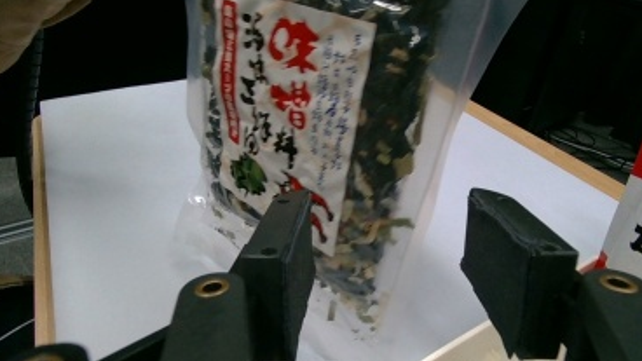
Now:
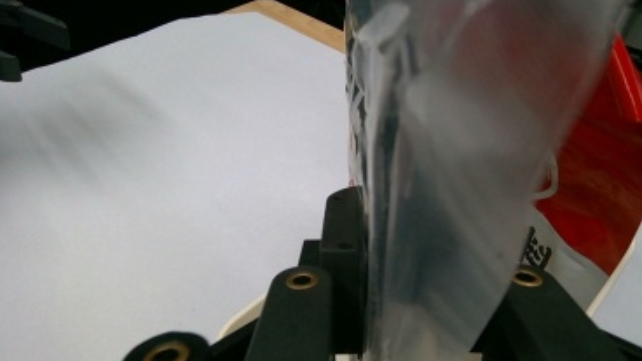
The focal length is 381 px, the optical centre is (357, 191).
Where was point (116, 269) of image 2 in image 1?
hidden
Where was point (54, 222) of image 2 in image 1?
[189, 220]
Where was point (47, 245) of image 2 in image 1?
[181, 241]
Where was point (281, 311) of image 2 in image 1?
on the gripper
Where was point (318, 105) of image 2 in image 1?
[450, 159]
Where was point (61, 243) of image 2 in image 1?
[195, 242]
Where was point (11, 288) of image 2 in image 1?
[144, 277]
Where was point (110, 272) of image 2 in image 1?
hidden
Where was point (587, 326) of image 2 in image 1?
on the gripper
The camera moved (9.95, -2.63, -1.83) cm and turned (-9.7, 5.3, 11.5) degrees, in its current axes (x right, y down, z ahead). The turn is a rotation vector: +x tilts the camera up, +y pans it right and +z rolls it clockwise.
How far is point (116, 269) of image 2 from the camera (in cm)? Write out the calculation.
In image 1: hidden, so can't triangulate
Estimated depth ≈ 31.4 cm
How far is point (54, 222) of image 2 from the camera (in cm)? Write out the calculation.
In image 1: (189, 220)
Lens distortion: small
With the camera's turn undone = (189, 220) rotated by (9.7, -5.3, -11.5) degrees = (150, 194)
Shift in x = 150 − 54 = 96 px
Pixels from centre = 150 − 357 = -207 px
Depth = (focal length × move right − pixels from centre × move ahead) / shift = (381 × 9.95 − (-207) × (-1.83)) / 96 = (3790.95 − 378.81) / 96 = 3412.14 / 96 = 35.5 cm
